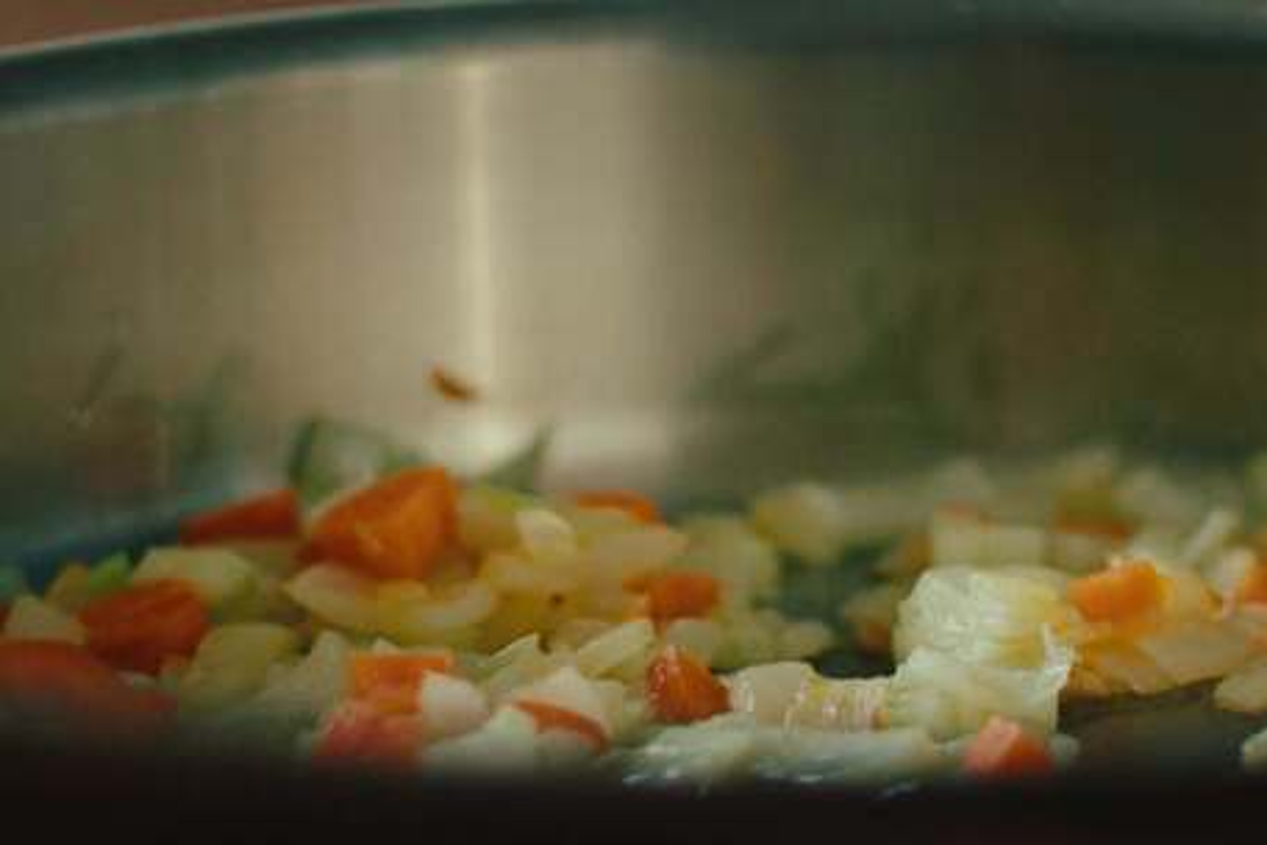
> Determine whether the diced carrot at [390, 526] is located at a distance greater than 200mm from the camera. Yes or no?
yes
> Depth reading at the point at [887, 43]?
487mm
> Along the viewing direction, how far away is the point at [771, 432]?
486mm
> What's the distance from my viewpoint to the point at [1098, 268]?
487mm
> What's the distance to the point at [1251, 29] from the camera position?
484mm
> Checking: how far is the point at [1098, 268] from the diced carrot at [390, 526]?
95mm
